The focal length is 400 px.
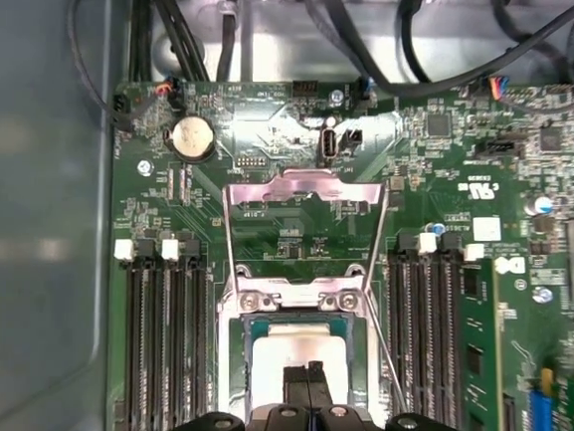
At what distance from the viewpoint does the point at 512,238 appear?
196 millimetres

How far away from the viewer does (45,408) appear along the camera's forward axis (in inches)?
5.43

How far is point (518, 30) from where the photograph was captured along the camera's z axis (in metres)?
0.193

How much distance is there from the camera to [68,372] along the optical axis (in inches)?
6.04

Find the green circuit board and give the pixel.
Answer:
(434, 168)

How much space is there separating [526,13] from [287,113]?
15.2cm

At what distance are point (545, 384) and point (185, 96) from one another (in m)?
0.221

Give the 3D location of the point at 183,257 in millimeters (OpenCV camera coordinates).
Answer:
(-48, 19, 182)

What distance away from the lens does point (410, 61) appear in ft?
0.686

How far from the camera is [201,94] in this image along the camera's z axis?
0.198 m

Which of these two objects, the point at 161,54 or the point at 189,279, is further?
the point at 161,54

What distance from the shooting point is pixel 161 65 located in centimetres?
21.5

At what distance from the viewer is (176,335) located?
0.183 m

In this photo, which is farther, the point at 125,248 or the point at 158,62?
the point at 158,62

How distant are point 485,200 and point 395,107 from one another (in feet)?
0.214

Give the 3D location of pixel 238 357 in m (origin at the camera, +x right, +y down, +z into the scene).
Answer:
(-0.023, 0.067, 0.184)

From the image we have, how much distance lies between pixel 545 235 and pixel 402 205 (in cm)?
7.4

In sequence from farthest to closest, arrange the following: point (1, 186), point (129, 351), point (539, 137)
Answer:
point (539, 137)
point (129, 351)
point (1, 186)

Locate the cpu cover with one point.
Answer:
[304, 189]
